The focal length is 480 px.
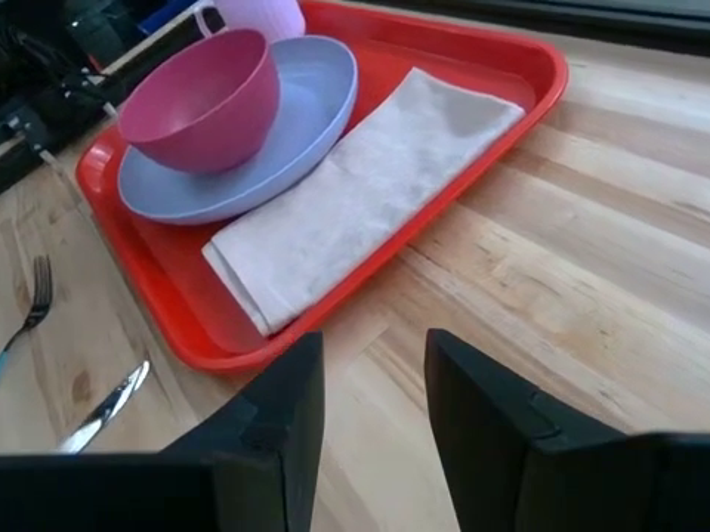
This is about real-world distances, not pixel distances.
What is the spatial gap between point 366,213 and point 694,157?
0.654ft

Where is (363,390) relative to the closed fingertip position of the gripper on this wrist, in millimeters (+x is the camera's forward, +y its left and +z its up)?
(162, 0, -52)

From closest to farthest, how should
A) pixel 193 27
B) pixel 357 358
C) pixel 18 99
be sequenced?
pixel 357 358
pixel 18 99
pixel 193 27

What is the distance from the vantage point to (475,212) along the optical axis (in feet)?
1.062

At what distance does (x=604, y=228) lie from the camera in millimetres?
284

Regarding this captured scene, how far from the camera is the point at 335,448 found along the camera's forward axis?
0.841 ft

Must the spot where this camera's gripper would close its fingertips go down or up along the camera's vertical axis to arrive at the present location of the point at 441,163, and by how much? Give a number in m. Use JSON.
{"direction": "up", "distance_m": 0.091}

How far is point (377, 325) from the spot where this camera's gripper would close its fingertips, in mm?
187

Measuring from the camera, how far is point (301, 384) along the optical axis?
0.076 metres

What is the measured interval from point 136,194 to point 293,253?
19.5cm

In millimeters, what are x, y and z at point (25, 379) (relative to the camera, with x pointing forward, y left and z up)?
(379, 274, -94)

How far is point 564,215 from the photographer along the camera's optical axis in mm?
298

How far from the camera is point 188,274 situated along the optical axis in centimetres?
38.3

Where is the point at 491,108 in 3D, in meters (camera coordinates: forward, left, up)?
(0.343, -0.096, 0.111)

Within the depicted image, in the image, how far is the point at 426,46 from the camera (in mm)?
459

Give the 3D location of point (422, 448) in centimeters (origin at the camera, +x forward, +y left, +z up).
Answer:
(24.1, -3.3, -9.1)

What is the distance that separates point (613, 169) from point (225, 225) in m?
0.289

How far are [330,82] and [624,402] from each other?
36.4cm

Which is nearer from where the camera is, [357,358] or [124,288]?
[357,358]

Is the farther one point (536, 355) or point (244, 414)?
point (536, 355)

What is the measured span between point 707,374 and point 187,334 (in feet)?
0.963

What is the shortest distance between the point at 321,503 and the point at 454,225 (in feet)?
0.615

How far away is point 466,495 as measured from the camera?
0.081 metres

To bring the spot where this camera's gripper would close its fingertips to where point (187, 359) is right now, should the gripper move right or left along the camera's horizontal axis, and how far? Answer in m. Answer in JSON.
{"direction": "left", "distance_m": 0.112}

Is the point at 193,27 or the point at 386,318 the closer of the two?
the point at 386,318

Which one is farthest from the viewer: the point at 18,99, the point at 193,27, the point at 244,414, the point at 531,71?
the point at 193,27

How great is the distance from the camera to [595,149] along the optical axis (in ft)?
1.054
